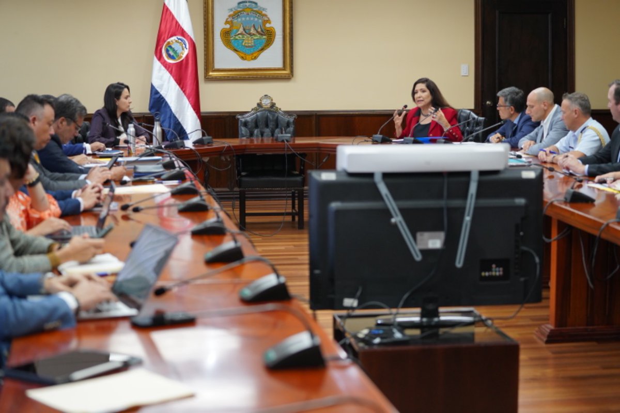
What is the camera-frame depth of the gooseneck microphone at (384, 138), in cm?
580.5
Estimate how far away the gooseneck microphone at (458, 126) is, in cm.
580.9
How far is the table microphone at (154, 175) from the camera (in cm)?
388.9
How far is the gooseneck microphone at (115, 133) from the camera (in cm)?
615.8
